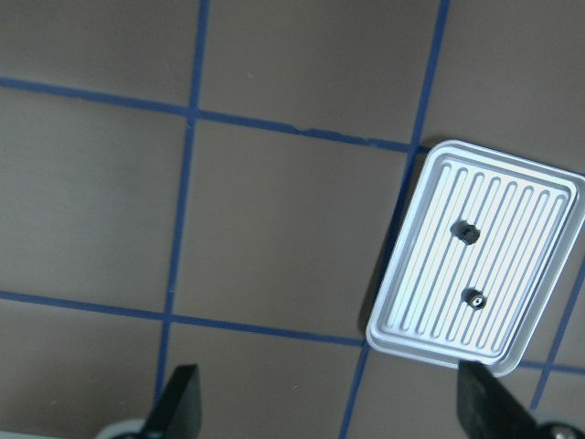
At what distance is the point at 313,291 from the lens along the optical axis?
49.9 cm

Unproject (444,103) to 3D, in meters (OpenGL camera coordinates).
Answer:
(0.159, 0.122, -0.450)

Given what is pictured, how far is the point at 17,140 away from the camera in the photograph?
0.446m

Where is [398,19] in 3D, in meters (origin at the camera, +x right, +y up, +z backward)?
(0.104, 0.201, -0.428)

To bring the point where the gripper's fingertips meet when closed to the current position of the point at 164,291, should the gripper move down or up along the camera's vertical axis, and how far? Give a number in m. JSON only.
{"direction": "down", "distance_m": 0.026}

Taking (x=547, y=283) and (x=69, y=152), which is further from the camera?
(x=547, y=283)

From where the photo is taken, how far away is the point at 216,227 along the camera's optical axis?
476 millimetres

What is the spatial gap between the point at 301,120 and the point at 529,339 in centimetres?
38.4

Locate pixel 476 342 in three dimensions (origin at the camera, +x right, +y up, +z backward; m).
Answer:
(0.224, -0.151, -0.521)

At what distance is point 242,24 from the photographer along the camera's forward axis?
0.424 m

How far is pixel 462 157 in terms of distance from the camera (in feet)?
1.517

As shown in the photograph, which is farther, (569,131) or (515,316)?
(515,316)

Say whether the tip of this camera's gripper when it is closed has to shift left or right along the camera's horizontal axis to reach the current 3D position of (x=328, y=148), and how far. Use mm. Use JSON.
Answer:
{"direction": "right", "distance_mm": 25}

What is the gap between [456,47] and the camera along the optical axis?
1.431 ft

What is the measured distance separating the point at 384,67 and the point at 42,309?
471 mm

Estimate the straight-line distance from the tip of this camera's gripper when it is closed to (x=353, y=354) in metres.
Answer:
0.381

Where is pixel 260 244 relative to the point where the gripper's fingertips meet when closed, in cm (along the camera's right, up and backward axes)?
(-5.0, 2.9, -32.2)

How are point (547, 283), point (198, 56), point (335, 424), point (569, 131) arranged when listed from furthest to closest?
1. point (335, 424)
2. point (547, 283)
3. point (569, 131)
4. point (198, 56)

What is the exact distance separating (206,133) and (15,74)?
20.0cm

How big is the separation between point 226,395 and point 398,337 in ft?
0.738

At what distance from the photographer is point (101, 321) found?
50.1 centimetres

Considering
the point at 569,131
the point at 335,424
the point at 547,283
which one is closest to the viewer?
the point at 569,131

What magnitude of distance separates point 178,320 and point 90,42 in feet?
1.032

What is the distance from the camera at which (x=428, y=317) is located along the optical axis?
51.0 cm

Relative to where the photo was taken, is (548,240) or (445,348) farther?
(445,348)

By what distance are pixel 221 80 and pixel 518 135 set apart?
0.323 meters

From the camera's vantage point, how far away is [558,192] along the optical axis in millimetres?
476
